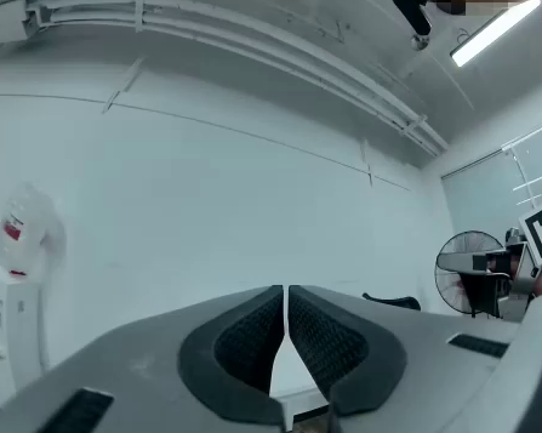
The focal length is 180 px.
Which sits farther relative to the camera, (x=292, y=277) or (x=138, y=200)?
(x=292, y=277)

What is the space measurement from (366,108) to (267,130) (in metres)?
1.10

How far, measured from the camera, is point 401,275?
1.58 metres

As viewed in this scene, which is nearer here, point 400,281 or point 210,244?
point 210,244

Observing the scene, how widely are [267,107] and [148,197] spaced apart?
125.7 cm

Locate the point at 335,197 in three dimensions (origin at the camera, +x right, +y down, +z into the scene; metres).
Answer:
(0.552, -0.162, 1.506)

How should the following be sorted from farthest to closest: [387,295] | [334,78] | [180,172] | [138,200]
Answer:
[387,295] → [334,78] → [180,172] → [138,200]

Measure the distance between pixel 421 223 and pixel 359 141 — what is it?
53.21 inches

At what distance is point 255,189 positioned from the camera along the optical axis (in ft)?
4.14

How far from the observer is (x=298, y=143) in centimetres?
150.8

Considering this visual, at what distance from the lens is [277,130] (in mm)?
1459

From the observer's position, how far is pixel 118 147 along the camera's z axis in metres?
0.97

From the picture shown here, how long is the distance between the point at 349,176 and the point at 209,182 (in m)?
1.28

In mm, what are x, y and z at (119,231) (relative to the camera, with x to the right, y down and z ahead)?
(-871, 103, 896)

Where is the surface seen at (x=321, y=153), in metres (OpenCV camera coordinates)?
(0.470, -0.580, 1.580)

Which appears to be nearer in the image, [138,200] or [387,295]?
[138,200]

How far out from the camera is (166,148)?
1098mm

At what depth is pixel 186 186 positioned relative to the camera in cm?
109.7

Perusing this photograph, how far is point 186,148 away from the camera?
114.7 centimetres

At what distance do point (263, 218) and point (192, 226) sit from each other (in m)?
0.46

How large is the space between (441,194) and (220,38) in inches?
125.50

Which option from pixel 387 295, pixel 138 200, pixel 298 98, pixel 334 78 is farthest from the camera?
pixel 298 98

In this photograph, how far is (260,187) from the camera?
127.8 cm
